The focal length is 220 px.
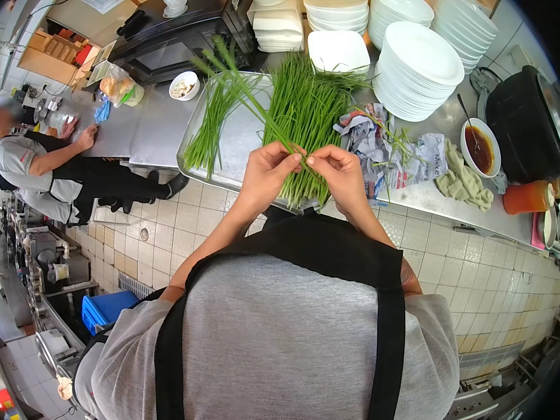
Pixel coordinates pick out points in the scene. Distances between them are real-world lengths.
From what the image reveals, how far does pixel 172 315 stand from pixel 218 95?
0.603 m

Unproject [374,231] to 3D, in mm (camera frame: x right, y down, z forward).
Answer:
(148, 31, 310)

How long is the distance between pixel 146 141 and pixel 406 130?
2.709 ft

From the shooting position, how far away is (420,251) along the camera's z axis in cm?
122.9

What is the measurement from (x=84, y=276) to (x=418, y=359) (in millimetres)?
3064

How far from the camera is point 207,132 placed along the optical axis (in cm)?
56.3

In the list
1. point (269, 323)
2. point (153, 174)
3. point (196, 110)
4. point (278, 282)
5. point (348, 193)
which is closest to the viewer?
point (269, 323)

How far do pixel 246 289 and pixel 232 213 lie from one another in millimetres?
130

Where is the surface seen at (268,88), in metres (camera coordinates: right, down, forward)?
(-0.026, -0.352, 0.553)

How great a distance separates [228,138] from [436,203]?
59.9 cm

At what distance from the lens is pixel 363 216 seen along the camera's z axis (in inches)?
11.99

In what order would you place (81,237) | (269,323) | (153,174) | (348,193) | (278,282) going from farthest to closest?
(81,237) → (153,174) → (348,193) → (278,282) → (269,323)

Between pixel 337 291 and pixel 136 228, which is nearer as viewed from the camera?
pixel 337 291

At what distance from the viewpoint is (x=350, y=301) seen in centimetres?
18.8

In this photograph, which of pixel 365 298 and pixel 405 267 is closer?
pixel 365 298

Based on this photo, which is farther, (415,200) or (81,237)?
(81,237)

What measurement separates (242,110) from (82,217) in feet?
5.189

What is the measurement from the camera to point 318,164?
30.4cm

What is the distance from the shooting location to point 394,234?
4.217ft

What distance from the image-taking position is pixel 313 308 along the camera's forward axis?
7.46 inches

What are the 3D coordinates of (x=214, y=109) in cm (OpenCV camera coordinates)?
(-18.6, -29.7, 56.5)

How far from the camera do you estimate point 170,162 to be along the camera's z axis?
0.611 meters

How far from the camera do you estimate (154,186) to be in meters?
1.567
